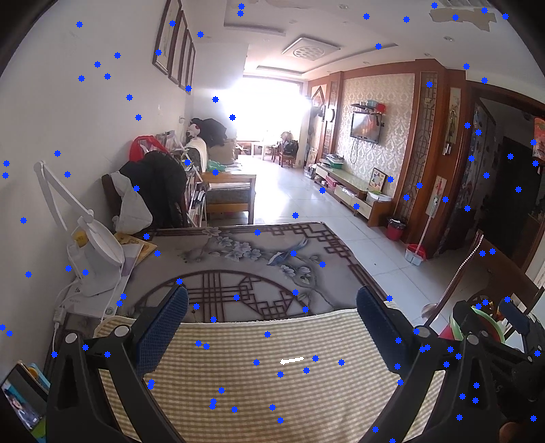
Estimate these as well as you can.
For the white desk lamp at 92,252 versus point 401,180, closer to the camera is the white desk lamp at 92,252.
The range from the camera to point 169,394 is 9.5 inches.
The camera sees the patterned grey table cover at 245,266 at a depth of 22.8 inches.
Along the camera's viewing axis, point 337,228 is 97.2 inches out.
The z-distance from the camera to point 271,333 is 15.5 inches.
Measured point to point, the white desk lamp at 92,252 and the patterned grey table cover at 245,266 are 17.1 inches apart.
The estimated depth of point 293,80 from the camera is 171.8 inches.
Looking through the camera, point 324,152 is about 164.1 inches away.
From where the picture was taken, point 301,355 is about 13.8 inches away.
